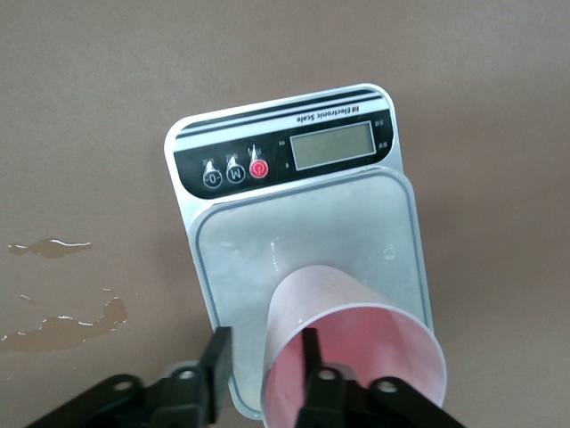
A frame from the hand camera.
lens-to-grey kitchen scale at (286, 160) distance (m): 0.221
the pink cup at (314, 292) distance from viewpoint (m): 0.170
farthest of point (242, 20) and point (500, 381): point (500, 381)
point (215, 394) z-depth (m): 0.129
